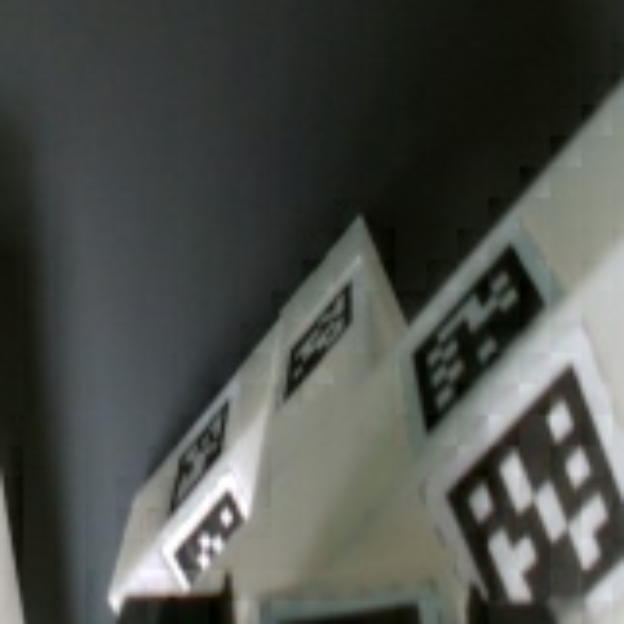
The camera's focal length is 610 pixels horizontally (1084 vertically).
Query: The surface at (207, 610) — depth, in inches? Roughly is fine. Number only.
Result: 3
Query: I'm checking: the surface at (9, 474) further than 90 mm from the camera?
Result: yes
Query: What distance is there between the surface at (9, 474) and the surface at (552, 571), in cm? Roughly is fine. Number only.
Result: 18
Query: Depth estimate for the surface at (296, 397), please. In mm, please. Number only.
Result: 140
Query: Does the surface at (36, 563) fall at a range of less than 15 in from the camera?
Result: yes
